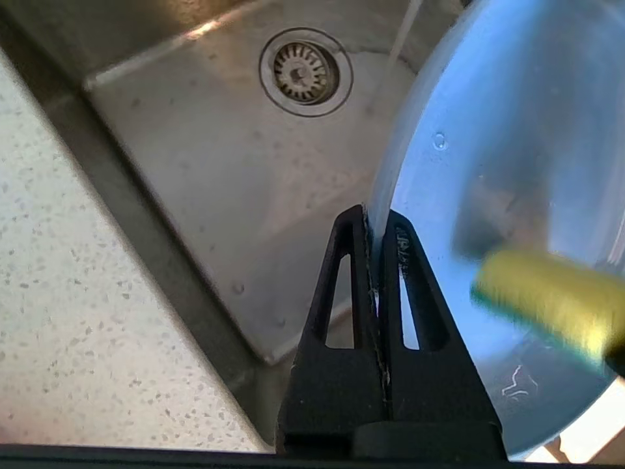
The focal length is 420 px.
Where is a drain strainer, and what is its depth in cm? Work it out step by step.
Pixel: (306, 66)
Opposite edges: (260, 72), (352, 72)
Apparent span = 352 - 260 = 92 px
Actual span ~ 11.8 cm
Distance = focal length * actual span / apparent span = 420 * 11.8 / 92 = 53.9 cm
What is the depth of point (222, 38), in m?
0.50
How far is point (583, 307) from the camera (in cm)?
13.6
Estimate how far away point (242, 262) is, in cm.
46.9
